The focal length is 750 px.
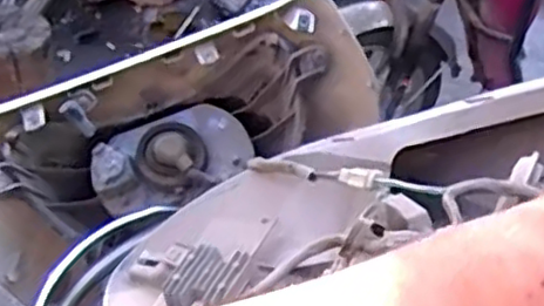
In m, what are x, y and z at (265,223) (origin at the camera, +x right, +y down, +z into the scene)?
(-0.006, 0.063, 0.678)

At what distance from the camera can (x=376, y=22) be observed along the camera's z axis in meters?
1.402

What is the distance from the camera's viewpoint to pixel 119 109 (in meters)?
0.859

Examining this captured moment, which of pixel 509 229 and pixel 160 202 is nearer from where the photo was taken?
pixel 509 229

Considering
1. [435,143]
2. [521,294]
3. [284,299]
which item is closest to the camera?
[521,294]

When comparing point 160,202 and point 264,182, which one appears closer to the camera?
point 264,182

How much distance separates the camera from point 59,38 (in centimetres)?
211.4

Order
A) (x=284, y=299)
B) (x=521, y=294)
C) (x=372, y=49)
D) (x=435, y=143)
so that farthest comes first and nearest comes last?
(x=372, y=49), (x=435, y=143), (x=284, y=299), (x=521, y=294)

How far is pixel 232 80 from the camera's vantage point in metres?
0.854

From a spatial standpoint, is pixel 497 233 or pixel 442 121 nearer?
pixel 497 233

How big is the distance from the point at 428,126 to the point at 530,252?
0.433 meters

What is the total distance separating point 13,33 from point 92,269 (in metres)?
0.914

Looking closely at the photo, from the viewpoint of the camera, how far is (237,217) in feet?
2.325

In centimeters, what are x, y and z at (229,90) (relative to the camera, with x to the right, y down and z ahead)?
(-4.9, -7.1, 86.4)

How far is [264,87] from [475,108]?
0.268 m

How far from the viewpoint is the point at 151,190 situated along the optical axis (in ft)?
2.726

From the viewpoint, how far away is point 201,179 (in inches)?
31.86

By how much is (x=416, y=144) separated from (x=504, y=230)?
1.371 feet

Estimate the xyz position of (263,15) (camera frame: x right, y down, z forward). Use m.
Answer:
(-0.009, -0.140, 0.773)

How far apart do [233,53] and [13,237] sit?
1.019 feet

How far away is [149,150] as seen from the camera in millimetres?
823

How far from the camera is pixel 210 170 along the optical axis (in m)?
0.820

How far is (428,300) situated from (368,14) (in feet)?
3.845
